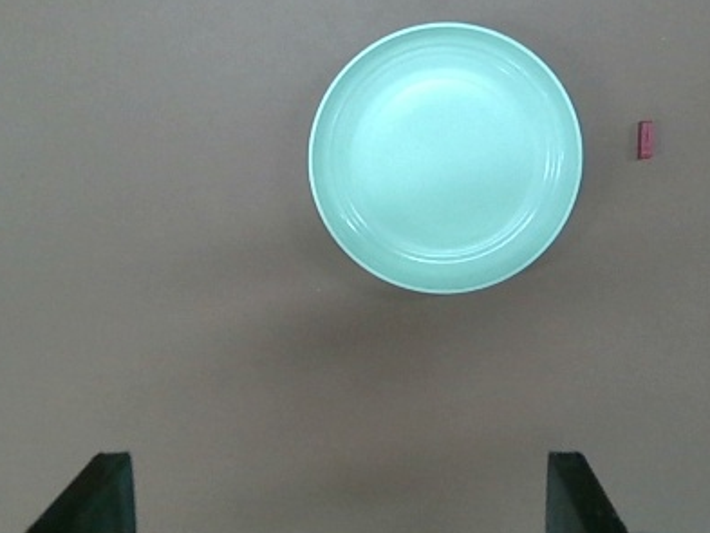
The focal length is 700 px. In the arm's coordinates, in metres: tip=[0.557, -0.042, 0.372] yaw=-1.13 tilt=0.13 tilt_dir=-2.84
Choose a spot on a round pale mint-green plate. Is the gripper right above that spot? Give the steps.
Round pale mint-green plate: at (447, 140)
Where the gripper would land: (382, 180)
Gap right in the image ≈ 0.049 m
Gap up in the image ≈ 0.030 m
Image right, in the arm's axes = (cos(yaw), sin(yaw)) = (cos(-1.13), sin(-1.13)) = (0.427, -0.904)
Image up, in the arm's axes = (-sin(yaw), cos(yaw)) = (0.904, 0.427)
Move = gap right · image right + gap up · image up = 0.049 · (0.427, -0.904) + 0.030 · (0.904, 0.427) = (0.048, -0.031) m
Target = tip + move = (0.557, -0.042) + (0.048, -0.031) = (0.605, -0.073) m
Distance to move = √(0.048² + (-0.031)²) = 0.057 m
Lined up (within 0.02 m)? 0.057 ≥ 0.02, so no
